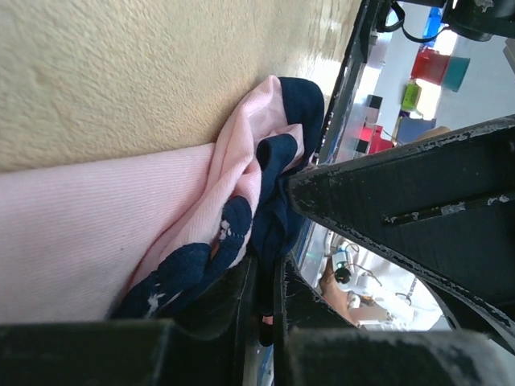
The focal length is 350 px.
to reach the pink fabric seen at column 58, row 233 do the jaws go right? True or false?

false

